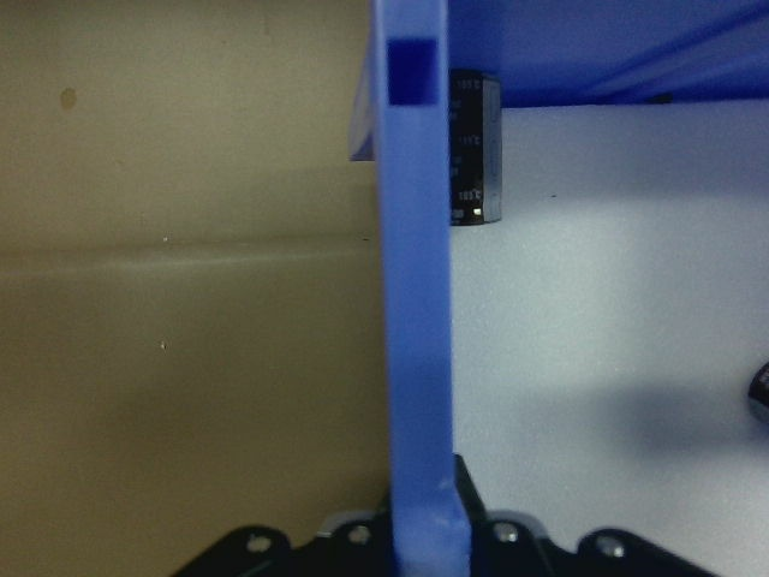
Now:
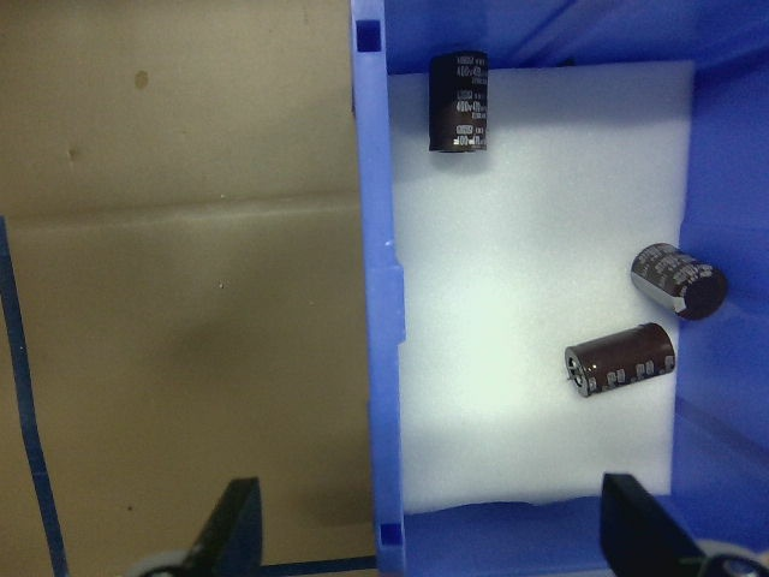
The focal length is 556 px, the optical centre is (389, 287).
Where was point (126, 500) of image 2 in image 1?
out of view
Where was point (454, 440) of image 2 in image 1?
out of view
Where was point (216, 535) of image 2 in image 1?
on the gripper
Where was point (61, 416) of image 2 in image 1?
out of view
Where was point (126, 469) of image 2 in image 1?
out of view
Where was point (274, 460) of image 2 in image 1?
out of view
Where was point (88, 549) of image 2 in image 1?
out of view
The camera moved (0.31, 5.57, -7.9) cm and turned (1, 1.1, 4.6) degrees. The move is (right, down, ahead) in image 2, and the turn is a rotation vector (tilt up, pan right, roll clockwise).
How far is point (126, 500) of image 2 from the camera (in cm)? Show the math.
Same point in image 1: out of view, so can't triangulate
Estimated depth ≈ 32.8 cm
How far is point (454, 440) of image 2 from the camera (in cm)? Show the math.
Same point in image 1: out of view, so can't triangulate
Estimated depth ≈ 33.0 cm
